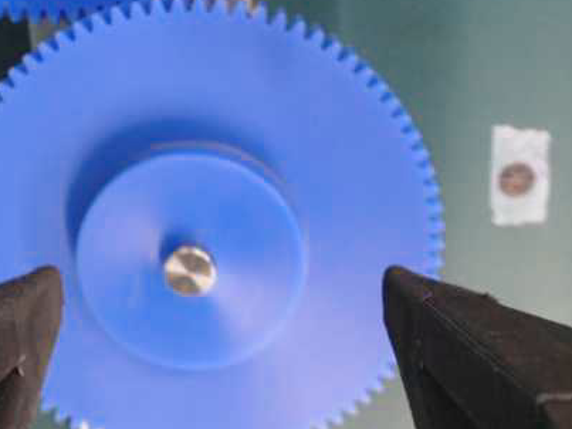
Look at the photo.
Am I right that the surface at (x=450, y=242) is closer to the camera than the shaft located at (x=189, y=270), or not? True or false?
false
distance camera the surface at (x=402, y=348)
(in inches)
5.9 in
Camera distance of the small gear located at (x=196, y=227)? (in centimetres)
21.5 cm
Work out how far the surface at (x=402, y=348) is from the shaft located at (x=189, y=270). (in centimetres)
7.8 cm
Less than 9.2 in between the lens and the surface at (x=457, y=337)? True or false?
true
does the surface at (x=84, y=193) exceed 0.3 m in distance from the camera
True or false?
false
